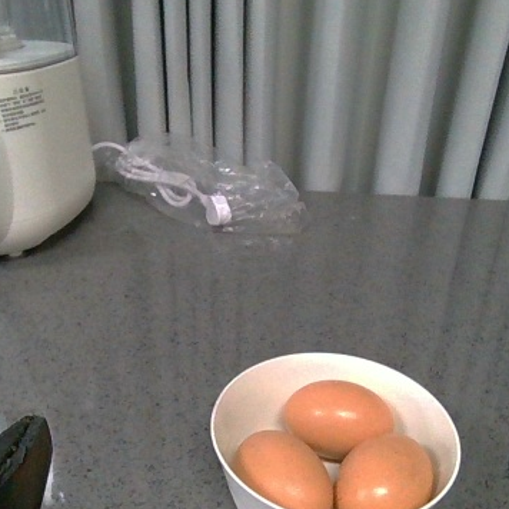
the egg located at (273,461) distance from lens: 258 mm
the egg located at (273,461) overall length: 49 mm
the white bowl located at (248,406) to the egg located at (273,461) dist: 47 mm
